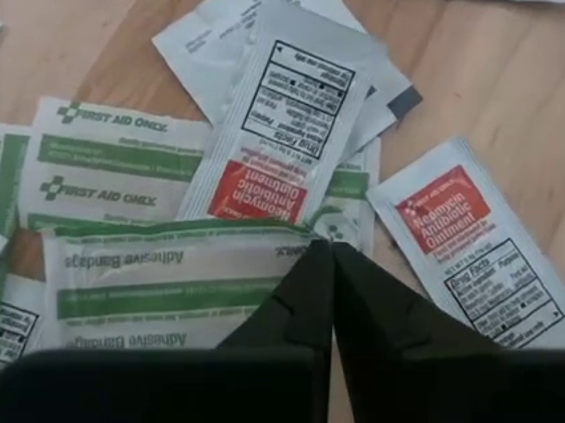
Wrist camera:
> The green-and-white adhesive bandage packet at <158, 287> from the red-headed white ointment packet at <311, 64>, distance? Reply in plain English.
It's about 6.9 cm.
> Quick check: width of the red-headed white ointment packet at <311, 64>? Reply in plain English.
3.1 cm wide.
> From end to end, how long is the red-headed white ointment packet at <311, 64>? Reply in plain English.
Around 5.7 cm long.
